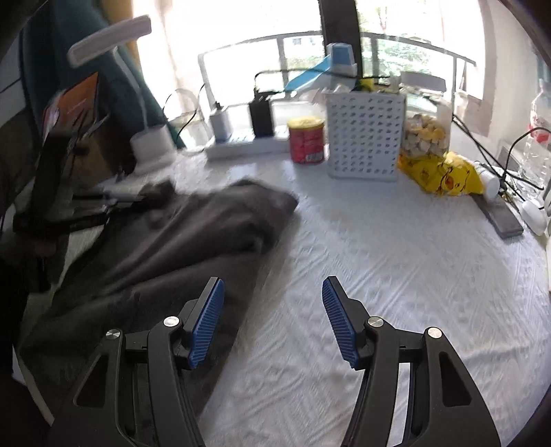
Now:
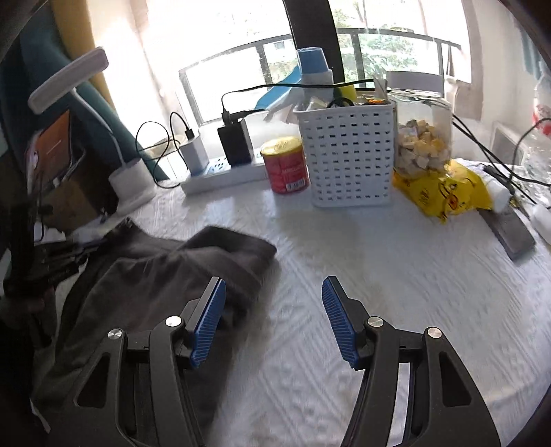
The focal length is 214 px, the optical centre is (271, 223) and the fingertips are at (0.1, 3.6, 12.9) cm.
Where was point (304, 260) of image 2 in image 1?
[321, 214]
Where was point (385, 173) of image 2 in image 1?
[393, 151]
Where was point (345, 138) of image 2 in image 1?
[362, 118]
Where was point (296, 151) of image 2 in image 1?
[318, 128]
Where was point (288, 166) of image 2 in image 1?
[310, 139]
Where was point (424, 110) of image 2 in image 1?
[429, 107]
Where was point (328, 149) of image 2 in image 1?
[347, 126]
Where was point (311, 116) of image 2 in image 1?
[337, 97]
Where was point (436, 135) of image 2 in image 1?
[438, 127]
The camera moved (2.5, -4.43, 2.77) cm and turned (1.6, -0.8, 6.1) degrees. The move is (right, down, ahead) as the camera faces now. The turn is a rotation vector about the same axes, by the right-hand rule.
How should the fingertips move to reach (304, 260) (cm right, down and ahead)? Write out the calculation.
Match in image 1: (321, 214)
Lens distortion: small
Without the rotation = (321, 214) rotated by (-1.6, 0.8, -6.1) degrees = (323, 215)
Parallax in y = 215 - 260 = -45 px
Pixels from centre = 215 - 223 = -8 px
Depth = (focal length × move down - pixels from centre × move ahead) / parallax = (214 × (-4.43) - (-8) × 2.77) / (-45) = (-948.02 - (-22.16)) / (-45) = -925.86 / (-45) = 20.6 cm
Right of the camera = (x - centre x) × depth / focal length = (304 - 271) × 20.6 / 214 = 3.2 cm
Down from the camera = (y - centre y) × depth / focal length = (260 - 223) × 20.6 / 214 = 3.6 cm
From the fingertips = (right, down, depth) - fingertips = (3.2, 3.6, 20.6) - (0.1, 3.6, 12.9) = (3.1, 0.0, 7.7) cm
Would the fingertips close on that exact spot? no
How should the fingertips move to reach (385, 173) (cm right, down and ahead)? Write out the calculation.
Match in image 1: (393, 151)
Lens distortion: too large to triangulate
Depth by eye ≈ 19.0 cm
Right of the camera ≈ 11.5 cm
Down from the camera ≈ -5.1 cm
From the fingertips = (right, down, depth) - fingertips = (11.5, -5.1, 19.0) - (0.1, 3.6, 12.9) = (11.4, -8.7, 6.1) cm
Would the fingertips close on that exact spot? no
